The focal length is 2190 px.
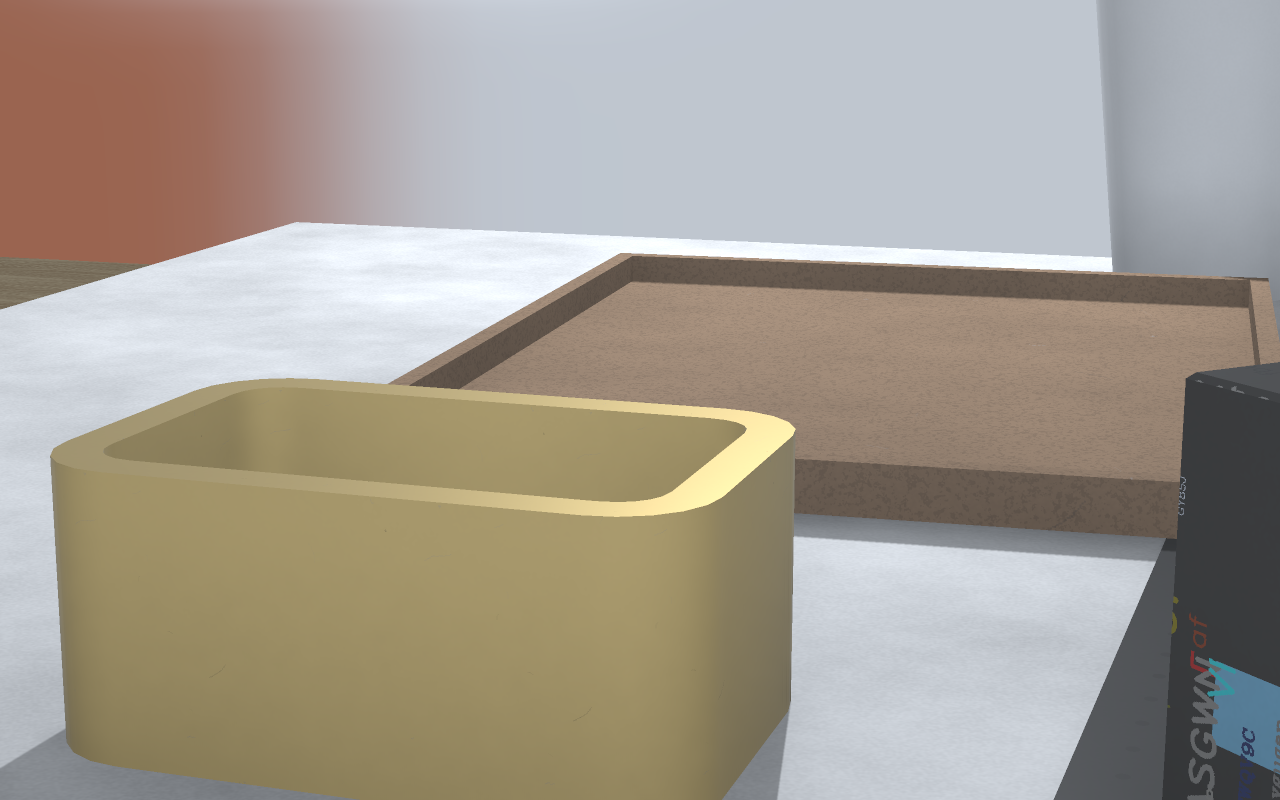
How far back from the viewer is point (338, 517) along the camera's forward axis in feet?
0.93

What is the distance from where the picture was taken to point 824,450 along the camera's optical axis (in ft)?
1.53

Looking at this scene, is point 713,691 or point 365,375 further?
point 365,375

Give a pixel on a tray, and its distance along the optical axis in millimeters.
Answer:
(427,591), 283 millimeters

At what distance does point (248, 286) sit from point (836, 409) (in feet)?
0.87

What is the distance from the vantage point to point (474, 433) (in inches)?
13.39

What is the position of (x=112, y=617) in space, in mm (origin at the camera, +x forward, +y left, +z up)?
(299, 72, -30)

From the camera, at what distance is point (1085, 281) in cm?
65.1

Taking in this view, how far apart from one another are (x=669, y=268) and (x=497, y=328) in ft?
0.43

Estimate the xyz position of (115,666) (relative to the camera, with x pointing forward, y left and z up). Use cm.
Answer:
(30.0, 7.2, -3.7)

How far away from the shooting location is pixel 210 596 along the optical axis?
0.29m

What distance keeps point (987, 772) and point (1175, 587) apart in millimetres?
55

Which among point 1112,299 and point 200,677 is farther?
point 1112,299

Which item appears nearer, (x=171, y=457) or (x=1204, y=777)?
(x=1204, y=777)

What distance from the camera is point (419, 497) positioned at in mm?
282

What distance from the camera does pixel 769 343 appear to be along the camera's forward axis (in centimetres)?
58.4

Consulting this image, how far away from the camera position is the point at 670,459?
1.085 ft

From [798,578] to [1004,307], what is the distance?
0.876 feet
